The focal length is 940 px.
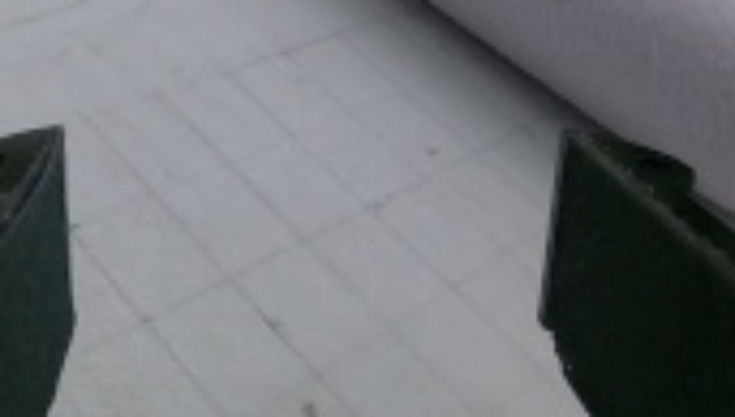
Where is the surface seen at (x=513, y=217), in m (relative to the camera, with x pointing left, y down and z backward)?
(-0.031, 0.002, -0.213)

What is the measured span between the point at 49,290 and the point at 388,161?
13.1 centimetres

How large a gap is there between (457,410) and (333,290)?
31 millimetres

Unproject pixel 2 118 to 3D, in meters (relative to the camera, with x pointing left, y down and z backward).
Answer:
(0.073, -0.018, -0.178)

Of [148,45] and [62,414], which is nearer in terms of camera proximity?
[62,414]

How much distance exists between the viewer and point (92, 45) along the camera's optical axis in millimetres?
203

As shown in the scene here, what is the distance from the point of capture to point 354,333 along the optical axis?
0.17 m

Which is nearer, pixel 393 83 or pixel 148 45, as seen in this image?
pixel 148 45

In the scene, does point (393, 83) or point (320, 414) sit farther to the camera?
point (393, 83)

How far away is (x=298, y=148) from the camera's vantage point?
20.3 cm

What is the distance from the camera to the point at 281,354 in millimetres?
163

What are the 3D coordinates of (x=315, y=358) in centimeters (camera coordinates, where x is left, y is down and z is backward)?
(1.0, 2.6, -16.6)

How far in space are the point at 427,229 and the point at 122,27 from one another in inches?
3.31

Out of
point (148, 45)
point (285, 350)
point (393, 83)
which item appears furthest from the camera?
point (393, 83)

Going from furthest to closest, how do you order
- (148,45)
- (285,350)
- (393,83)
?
(393,83) → (148,45) → (285,350)

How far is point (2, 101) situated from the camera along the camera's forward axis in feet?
0.59

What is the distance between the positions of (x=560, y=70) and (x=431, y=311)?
0.281ft

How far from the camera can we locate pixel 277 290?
17.3 cm

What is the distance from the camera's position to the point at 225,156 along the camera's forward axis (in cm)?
19.3

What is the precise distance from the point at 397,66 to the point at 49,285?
163 mm

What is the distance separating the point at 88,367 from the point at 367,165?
0.08 meters

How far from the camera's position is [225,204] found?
7.22 inches

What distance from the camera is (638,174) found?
9.5 cm
